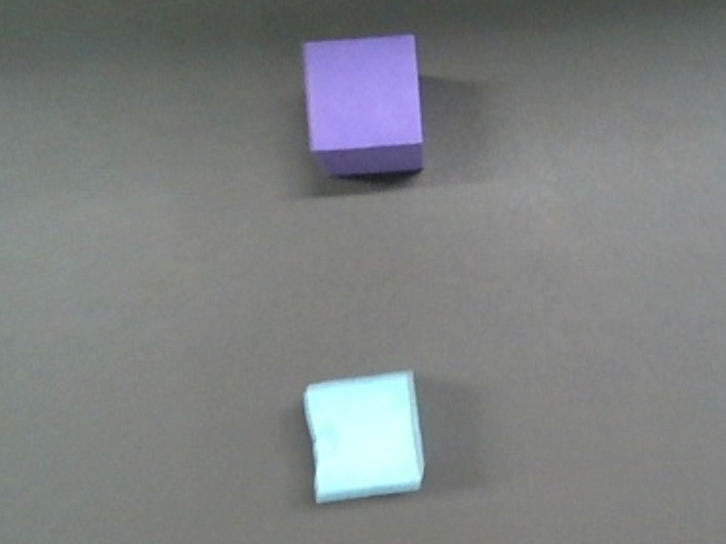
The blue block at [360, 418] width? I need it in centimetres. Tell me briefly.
The breadth of the blue block at [360, 418] is about 6.3 cm.
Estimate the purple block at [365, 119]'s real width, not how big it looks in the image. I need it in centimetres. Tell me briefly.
Measured across, the purple block at [365, 119] comes to 6.0 cm.
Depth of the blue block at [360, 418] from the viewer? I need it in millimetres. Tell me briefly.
The blue block at [360, 418] sits 451 mm from the camera.
